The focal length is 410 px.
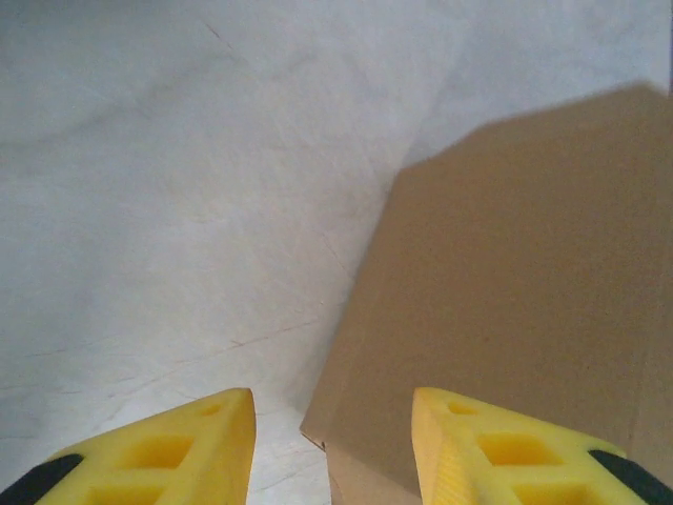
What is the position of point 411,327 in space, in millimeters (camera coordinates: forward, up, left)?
(226, -40, -44)

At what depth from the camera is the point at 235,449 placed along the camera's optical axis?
76mm

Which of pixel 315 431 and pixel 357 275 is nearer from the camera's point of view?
pixel 315 431

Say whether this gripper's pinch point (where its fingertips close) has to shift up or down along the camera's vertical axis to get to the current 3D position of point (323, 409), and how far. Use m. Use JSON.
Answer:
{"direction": "down", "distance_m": 0.062}

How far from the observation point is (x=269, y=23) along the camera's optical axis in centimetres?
26.8

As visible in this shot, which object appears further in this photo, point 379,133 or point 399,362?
point 379,133

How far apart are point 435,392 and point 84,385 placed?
209mm

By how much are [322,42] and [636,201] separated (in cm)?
21.8

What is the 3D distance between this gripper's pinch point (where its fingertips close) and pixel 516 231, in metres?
0.146

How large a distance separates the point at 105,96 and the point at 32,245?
88 millimetres

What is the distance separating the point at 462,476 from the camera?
6.1 centimetres

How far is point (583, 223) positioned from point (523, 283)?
3.5cm

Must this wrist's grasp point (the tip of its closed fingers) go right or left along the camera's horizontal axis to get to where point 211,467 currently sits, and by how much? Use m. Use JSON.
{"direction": "left", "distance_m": 0.019}

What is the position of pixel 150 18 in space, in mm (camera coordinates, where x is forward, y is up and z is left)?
(233, 134, 102)

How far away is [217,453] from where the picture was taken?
0.065 metres

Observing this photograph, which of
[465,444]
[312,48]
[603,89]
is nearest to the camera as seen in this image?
[465,444]

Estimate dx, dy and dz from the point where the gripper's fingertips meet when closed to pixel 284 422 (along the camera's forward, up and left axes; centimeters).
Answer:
(18.5, -7.8, 3.2)

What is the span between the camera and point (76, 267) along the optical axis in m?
0.218

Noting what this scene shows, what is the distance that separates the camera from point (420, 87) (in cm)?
33.0

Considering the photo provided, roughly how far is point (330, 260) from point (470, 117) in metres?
0.186

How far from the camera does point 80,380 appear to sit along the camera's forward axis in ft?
0.720

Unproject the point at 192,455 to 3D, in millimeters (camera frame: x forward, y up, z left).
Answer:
(63, -31, 21)

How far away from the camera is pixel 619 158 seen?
179 mm

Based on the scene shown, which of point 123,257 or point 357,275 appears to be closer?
point 123,257

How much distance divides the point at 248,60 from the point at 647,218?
0.231 metres

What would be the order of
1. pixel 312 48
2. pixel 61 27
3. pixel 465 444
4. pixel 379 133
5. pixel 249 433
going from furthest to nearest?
1. pixel 379 133
2. pixel 312 48
3. pixel 61 27
4. pixel 249 433
5. pixel 465 444

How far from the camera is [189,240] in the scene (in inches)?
9.69
